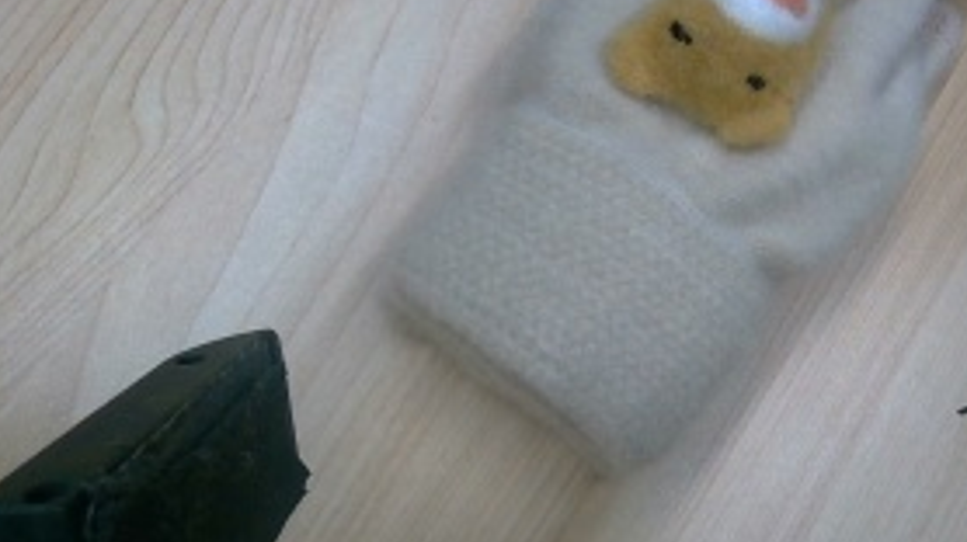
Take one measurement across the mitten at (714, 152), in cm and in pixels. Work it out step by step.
Real size ≈ 8.4 cm
Edge pixels: (533, 31), (845, 239)
Apparent size = √((845 − 533)² + (239 − 31)²) = 375 px
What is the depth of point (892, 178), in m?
0.174
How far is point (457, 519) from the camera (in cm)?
18.0
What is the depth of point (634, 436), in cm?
15.8
